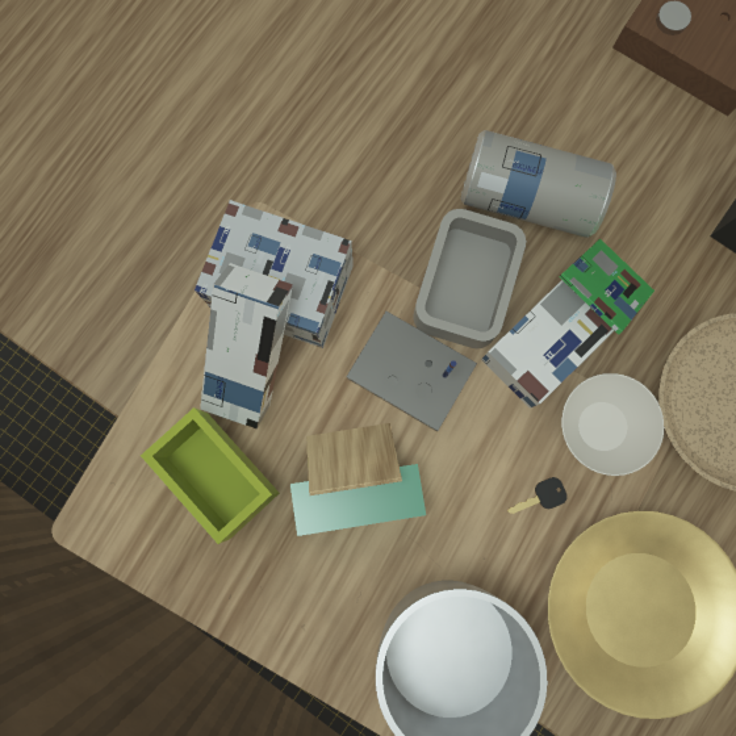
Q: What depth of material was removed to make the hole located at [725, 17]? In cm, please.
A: 0.4 cm
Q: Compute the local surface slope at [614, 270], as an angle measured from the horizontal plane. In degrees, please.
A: 40 degrees
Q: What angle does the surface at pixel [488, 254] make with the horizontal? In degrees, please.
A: 0 degrees
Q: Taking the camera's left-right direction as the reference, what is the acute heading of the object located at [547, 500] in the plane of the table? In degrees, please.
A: 22 degrees
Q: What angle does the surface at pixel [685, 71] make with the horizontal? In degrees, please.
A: 90 degrees
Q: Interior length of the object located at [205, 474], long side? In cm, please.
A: 8.2 cm
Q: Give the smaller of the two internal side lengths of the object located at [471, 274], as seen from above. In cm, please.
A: 6.0 cm
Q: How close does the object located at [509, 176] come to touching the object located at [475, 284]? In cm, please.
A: 0.9 cm
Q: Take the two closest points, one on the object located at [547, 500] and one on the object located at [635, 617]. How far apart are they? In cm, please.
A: 3.1 cm
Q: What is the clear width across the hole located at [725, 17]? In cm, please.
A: 1.0 cm
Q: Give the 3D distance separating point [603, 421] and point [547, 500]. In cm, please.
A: 8.6 cm
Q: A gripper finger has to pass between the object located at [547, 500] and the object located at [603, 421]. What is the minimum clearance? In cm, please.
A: 3.0 cm
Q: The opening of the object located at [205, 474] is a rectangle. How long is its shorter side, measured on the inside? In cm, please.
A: 4.4 cm
